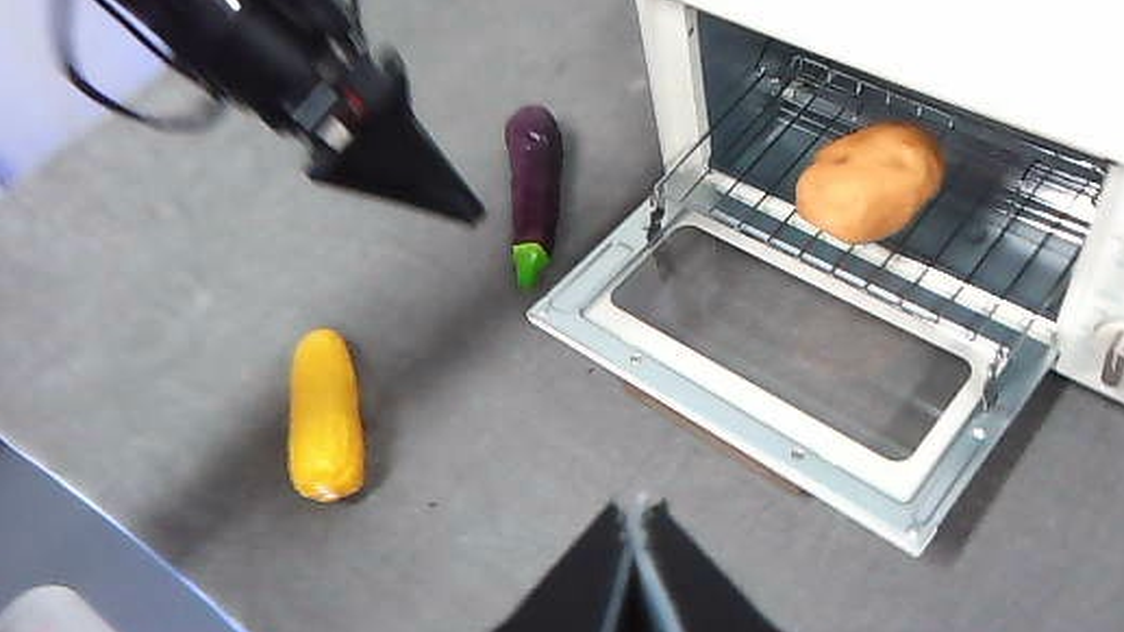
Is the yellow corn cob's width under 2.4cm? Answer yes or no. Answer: No
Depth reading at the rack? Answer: From where the picture was taken, the rack is about 59.0cm away.
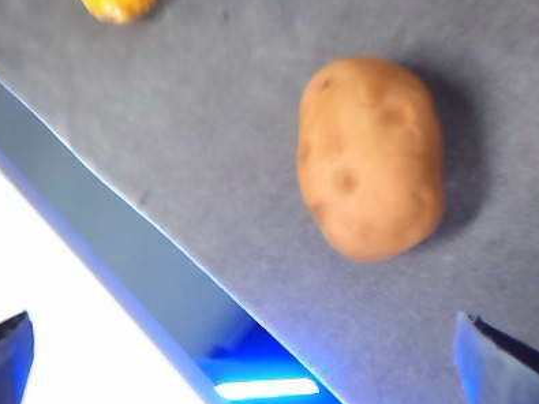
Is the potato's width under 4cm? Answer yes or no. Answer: No
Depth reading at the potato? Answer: From where the picture was taken, the potato is about 25.0cm away.
